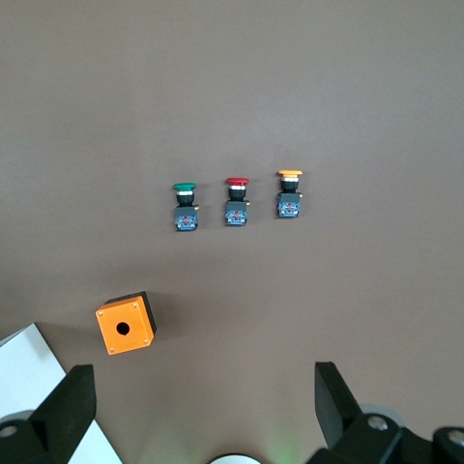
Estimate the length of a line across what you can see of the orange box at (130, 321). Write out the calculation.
True span ≈ 8.5 cm
Endpoints: (100, 331), (151, 316)
Apparent span = √((151 - 100)² + (331 - 316)²) = 53 px
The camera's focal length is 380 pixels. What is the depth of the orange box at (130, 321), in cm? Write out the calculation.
Distance from the camera = focal length · true span / apparent span = 380 · 8.5 / 53 = 60.9 cm
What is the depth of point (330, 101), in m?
0.63
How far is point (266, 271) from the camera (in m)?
0.67
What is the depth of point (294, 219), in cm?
65.3
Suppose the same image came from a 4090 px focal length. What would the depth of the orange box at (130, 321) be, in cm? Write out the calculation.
Distance from the camera = focal length · true span / apparent span = 4090 · 8.5 / 53 = 655.9 cm
